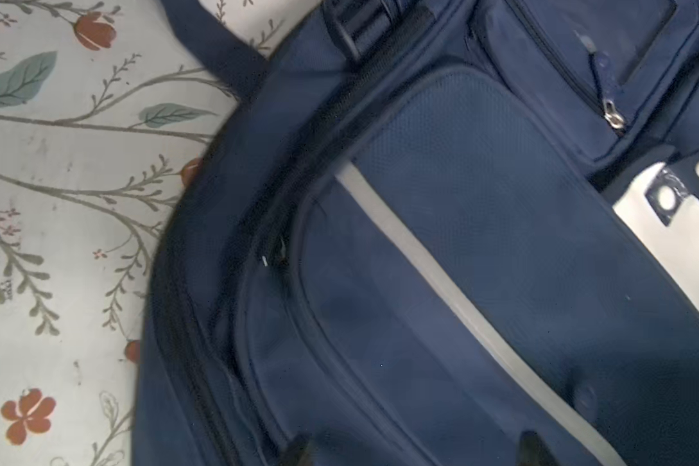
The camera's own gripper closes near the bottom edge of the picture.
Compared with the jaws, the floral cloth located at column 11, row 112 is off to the left.
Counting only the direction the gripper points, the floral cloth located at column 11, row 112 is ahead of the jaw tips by 11.4 cm.
